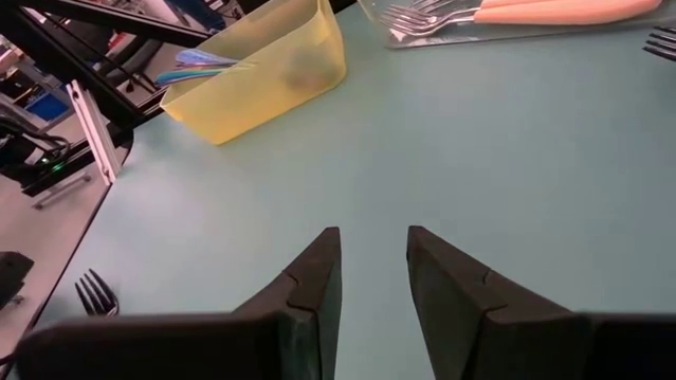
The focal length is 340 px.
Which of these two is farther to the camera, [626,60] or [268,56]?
[268,56]

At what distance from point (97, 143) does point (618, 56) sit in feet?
1.827

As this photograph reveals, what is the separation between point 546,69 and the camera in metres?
0.216

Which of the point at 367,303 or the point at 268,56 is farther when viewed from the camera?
the point at 268,56

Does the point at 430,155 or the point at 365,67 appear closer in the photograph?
the point at 430,155

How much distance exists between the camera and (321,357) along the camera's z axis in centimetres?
6.5

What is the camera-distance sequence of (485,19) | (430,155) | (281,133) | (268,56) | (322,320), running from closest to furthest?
1. (322,320)
2. (430,155)
3. (485,19)
4. (268,56)
5. (281,133)

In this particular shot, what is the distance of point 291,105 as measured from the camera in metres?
0.337

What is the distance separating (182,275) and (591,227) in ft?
0.872

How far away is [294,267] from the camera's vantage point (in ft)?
0.248

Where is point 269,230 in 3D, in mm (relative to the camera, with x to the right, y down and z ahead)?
(-50, 29, 250)

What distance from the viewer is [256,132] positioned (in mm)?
350

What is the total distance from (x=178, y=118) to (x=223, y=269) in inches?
6.81

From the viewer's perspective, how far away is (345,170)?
0.822 feet

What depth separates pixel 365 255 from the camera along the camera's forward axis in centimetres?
19.8

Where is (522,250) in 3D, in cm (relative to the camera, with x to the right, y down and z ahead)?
(8.6, 2.8, 15.9)

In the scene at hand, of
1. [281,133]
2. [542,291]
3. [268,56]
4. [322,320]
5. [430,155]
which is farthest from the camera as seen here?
[281,133]

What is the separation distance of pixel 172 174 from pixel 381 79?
251mm

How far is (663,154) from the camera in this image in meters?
0.154

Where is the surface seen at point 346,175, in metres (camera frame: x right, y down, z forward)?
(0.006, -0.011, 0.247)

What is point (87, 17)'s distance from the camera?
0.415 metres

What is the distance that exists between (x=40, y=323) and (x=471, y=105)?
0.424m

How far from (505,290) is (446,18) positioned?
0.284 metres
